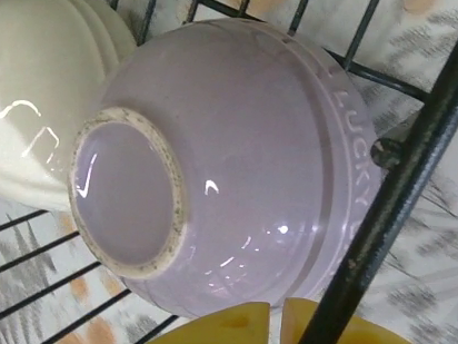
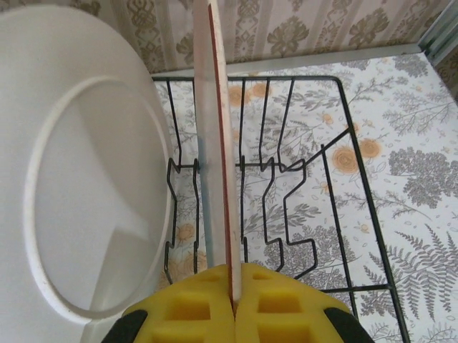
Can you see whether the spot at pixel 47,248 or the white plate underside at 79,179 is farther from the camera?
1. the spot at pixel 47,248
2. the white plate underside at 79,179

2

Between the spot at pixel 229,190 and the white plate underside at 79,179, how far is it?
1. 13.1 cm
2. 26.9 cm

1

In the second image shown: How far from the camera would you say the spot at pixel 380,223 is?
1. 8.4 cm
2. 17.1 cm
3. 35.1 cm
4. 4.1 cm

3

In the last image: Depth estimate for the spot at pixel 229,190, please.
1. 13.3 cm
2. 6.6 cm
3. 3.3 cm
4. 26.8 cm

2

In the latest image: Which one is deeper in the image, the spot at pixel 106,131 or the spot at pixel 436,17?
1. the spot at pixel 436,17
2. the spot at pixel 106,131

1

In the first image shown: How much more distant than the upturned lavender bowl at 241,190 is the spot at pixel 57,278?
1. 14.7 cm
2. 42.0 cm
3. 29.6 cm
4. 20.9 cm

4

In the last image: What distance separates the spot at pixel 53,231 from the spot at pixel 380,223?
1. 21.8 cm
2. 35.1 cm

2

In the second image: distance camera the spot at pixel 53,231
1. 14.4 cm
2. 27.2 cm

1

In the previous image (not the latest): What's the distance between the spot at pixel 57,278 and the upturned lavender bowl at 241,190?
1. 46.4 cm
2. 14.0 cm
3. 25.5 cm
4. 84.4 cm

3

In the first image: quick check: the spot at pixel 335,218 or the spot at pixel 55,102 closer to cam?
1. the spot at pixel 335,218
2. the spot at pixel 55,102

1

